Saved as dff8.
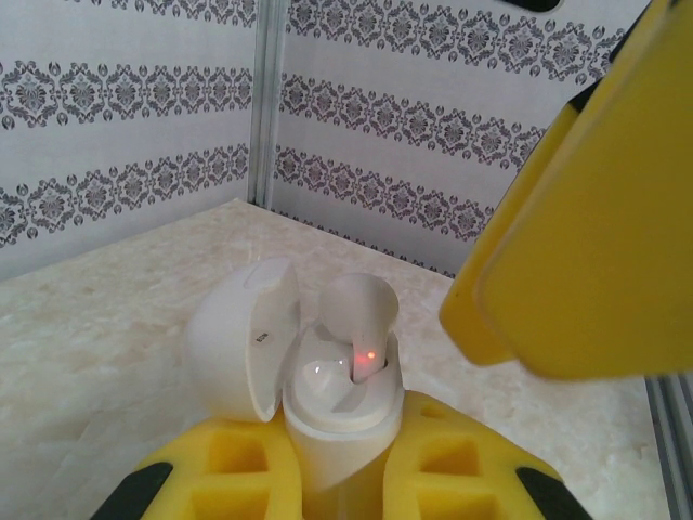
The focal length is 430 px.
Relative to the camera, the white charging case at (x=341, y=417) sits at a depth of 7 centimeters.
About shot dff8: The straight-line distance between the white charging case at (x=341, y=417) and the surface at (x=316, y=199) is 78 centimeters.
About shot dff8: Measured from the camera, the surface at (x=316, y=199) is 84 centimeters away.
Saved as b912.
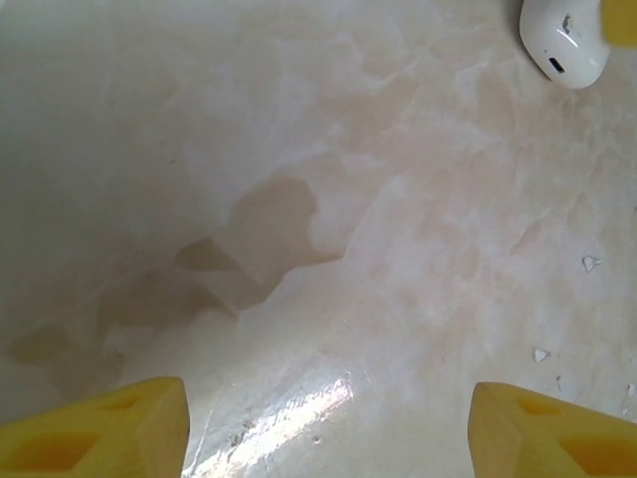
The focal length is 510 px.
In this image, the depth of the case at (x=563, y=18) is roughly 17 centimeters.
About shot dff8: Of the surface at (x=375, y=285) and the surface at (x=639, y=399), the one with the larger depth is the surface at (x=639, y=399).
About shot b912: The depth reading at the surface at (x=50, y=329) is 10 centimeters.
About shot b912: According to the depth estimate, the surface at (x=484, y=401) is 8 centimeters from the camera.
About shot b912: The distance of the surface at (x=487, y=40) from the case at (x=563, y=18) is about 3 centimeters.
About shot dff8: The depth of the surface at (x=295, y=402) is 8 centimeters.
